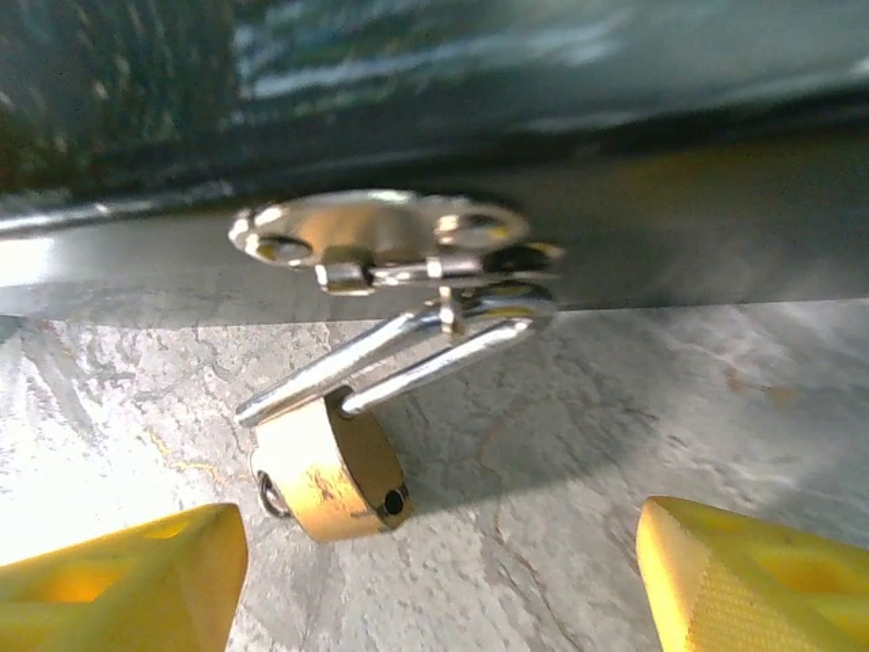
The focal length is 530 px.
If the photo is trimmed a little at a time from the top, which of the latch at (374, 238) or the padlock at (330, 476) gets cut off first?
the latch
Under the rule 'ignore the padlock at (330, 476) unless it is the farther of it and the latch at (374, 238) from the lens', is the padlock at (330, 476) ignored?
no
